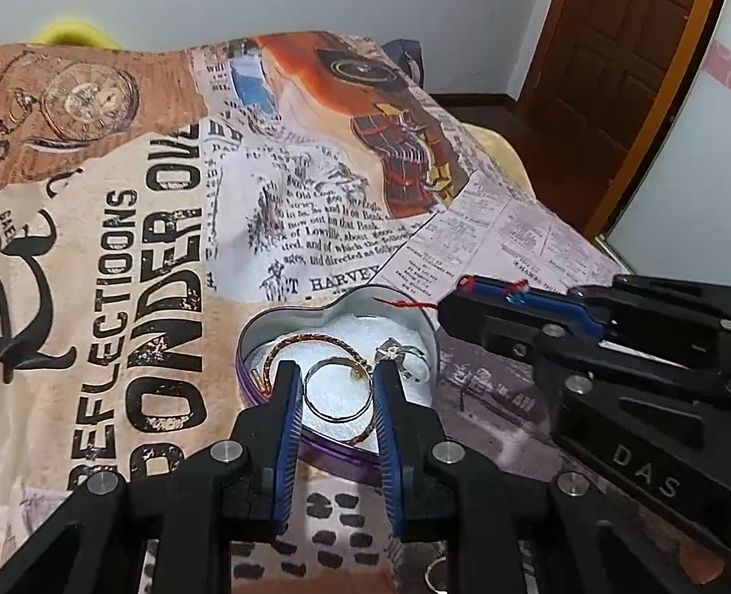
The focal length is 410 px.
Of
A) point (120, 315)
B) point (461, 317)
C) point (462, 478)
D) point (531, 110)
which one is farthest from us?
point (531, 110)

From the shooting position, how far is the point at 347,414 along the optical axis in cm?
18.5

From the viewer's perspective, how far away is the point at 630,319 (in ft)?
0.44

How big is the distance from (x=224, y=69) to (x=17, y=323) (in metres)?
0.56

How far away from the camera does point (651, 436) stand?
70mm

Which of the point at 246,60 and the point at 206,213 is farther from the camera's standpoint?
the point at 246,60

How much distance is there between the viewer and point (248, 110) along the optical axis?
0.48 metres

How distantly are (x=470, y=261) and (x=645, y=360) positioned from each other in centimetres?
20.3

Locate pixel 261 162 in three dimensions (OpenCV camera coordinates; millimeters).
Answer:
(-78, -101, 291)

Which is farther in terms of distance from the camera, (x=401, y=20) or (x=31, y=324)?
(x=401, y=20)

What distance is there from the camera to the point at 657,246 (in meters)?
1.02

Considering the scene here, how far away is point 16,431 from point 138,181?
0.19 meters

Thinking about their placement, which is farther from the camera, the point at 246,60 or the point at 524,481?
the point at 246,60

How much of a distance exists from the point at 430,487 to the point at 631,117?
76.25 inches

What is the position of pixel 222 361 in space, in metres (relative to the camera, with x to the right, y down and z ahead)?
(-0.074, 0.035, 0.204)

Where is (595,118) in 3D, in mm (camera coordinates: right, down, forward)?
(1091, -808, 1573)

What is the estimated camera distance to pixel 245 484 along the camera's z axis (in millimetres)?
74

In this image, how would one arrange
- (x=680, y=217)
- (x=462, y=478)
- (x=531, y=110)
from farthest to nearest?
(x=531, y=110) → (x=680, y=217) → (x=462, y=478)

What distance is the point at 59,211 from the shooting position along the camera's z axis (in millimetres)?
214

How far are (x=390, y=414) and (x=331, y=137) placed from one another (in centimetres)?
40.7

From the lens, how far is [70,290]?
7.63 inches

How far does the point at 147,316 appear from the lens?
0.19 m

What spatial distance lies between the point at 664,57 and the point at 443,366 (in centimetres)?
180.8
